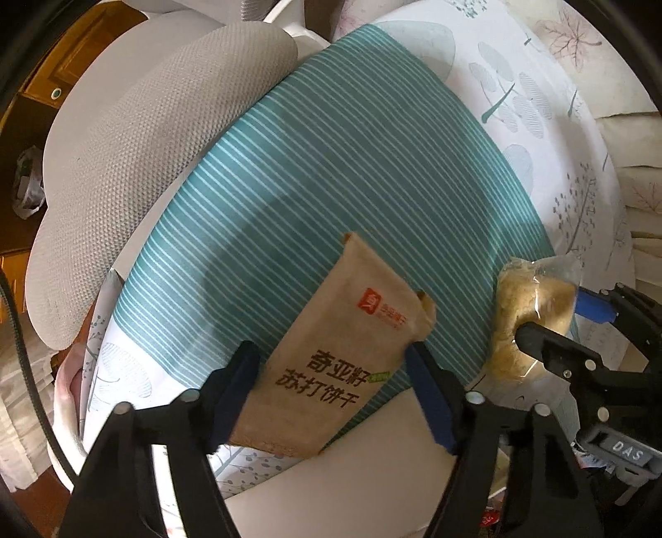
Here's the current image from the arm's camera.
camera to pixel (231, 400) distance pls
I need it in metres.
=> 0.081
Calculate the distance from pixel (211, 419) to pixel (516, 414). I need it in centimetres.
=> 10.2
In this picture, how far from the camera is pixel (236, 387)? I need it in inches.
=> 3.4
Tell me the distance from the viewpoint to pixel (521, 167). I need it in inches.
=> 5.1
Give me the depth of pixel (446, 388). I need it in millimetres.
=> 80
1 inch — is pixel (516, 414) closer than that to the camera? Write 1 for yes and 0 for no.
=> 0
